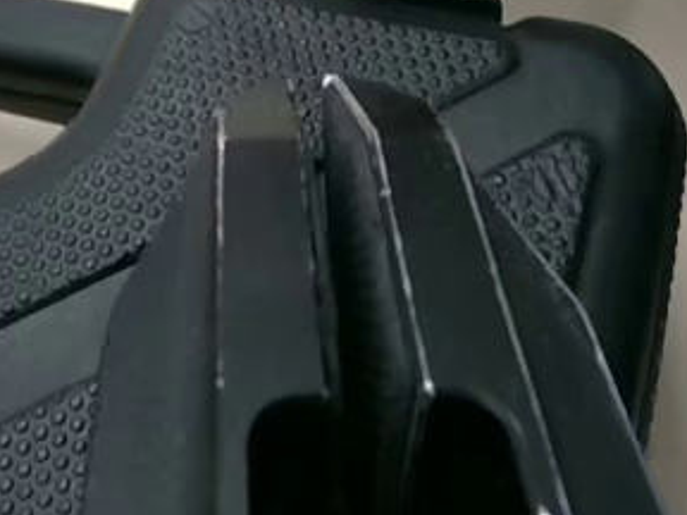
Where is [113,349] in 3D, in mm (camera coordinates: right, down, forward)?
(-18, 7, 74)

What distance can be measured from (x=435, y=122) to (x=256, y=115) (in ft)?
0.062

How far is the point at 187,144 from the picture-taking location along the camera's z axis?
10.5 cm

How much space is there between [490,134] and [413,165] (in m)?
0.028

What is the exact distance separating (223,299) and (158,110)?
0.050 meters

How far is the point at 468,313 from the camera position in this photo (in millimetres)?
64

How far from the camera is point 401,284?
6.5 cm

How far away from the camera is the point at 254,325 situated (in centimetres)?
6.3

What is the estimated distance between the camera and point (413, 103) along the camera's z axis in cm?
9.5

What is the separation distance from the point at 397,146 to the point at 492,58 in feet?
0.105

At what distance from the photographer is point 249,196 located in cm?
7.7

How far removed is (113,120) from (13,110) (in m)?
0.044

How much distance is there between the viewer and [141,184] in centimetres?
10.3

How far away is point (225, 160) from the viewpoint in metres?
0.083

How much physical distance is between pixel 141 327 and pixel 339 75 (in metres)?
0.047

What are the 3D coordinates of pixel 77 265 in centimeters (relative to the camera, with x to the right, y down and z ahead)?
(-2.7, 0.1, 9.2)

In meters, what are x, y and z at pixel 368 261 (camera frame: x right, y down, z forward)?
(0.002, 0.000, 0.070)

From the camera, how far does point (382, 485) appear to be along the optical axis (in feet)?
0.209
